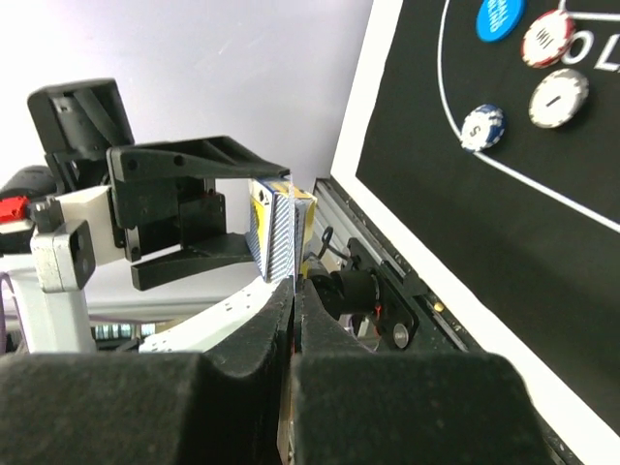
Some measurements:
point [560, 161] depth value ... 12 inches
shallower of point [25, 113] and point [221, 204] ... point [221, 204]
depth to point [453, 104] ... 16 inches
